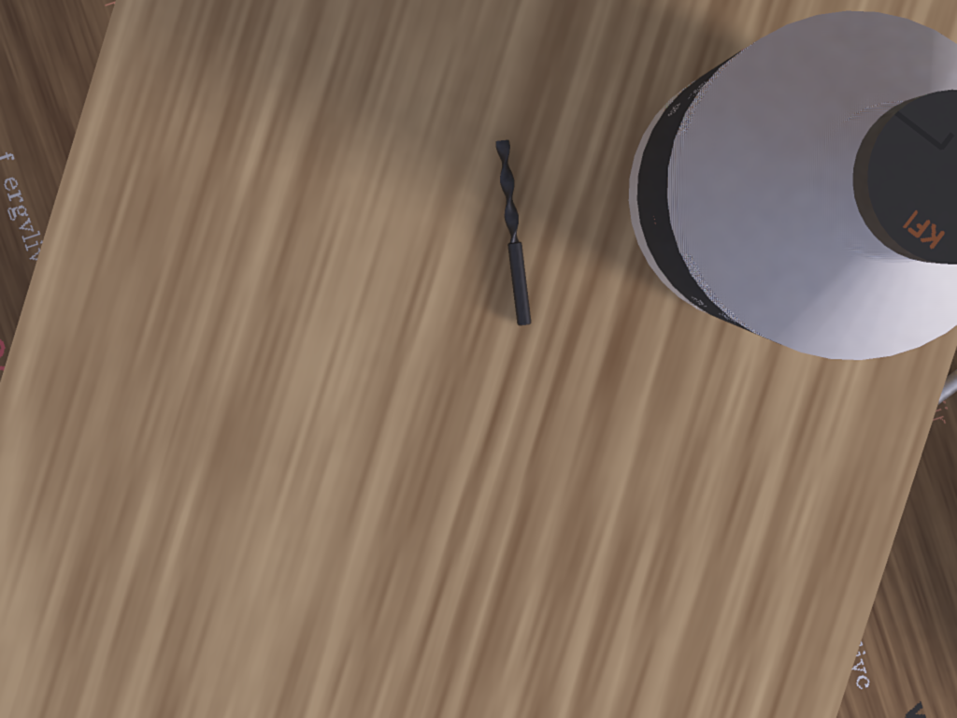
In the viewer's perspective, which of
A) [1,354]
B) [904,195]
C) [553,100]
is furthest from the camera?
[1,354]

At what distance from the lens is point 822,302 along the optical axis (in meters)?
0.513

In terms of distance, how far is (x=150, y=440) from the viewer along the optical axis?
72.8cm

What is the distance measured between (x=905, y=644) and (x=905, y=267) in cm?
60.0

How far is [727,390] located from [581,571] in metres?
0.069

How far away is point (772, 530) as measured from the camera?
729mm

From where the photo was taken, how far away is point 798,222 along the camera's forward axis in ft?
1.622

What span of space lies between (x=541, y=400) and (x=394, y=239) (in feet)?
0.210

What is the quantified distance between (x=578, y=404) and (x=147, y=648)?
14.7 cm

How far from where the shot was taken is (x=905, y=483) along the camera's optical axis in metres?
0.728

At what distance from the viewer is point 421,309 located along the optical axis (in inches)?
28.56

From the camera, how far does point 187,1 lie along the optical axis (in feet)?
2.363

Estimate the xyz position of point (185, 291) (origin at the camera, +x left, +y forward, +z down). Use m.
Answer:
(0.086, 0.725, -0.020)

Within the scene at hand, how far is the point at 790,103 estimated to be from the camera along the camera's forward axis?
50.5cm

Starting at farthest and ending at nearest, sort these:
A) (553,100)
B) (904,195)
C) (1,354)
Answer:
(1,354), (553,100), (904,195)

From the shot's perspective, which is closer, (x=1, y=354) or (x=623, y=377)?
(x=623, y=377)

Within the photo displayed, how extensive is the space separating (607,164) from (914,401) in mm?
114

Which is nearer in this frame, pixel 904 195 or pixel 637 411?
pixel 904 195

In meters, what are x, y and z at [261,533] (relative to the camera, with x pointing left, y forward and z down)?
(0.064, 0.729, 0.052)

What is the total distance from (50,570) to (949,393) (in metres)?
0.461

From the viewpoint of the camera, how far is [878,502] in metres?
0.728

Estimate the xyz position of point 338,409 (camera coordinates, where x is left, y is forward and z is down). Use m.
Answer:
(0.041, 0.727, 0.015)

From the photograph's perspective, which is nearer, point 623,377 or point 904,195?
point 904,195
